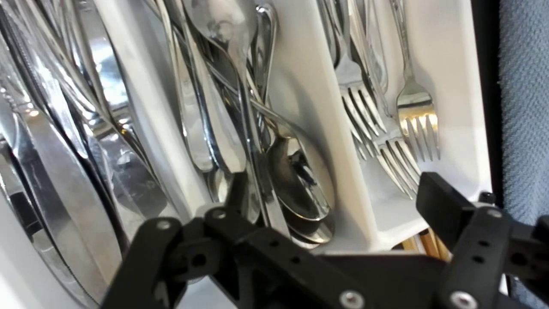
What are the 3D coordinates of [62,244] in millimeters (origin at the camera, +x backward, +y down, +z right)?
(-174, 49, -118)

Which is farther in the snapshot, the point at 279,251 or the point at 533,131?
the point at 533,131

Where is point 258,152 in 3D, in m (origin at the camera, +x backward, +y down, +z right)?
(-0.195, -0.002, -0.011)

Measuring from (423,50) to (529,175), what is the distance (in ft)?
0.51

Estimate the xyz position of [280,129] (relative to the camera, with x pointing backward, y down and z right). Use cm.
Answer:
(-19.9, -1.6, 0.3)

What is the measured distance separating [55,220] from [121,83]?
3.24 inches

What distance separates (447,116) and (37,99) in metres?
0.25

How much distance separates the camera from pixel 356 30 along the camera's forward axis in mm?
205

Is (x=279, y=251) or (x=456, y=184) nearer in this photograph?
(x=279, y=251)

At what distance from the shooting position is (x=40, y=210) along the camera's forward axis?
6.61 inches

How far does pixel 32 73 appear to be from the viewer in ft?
0.52

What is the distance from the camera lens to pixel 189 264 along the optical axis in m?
0.11

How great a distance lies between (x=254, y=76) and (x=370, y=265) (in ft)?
0.45

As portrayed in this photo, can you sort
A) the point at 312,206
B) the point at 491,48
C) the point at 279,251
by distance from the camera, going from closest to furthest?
the point at 279,251
the point at 312,206
the point at 491,48

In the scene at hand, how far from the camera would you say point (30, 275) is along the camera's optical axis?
0.16 meters

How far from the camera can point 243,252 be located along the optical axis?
9.2 centimetres

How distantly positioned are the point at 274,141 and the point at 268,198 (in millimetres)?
36

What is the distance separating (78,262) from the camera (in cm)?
17.9

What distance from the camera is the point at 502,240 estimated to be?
9.3 centimetres

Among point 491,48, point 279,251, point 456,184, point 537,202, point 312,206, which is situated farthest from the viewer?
point 537,202

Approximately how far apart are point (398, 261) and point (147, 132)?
14.7 centimetres

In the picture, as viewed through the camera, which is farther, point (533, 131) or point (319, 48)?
point (533, 131)

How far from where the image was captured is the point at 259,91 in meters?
0.20
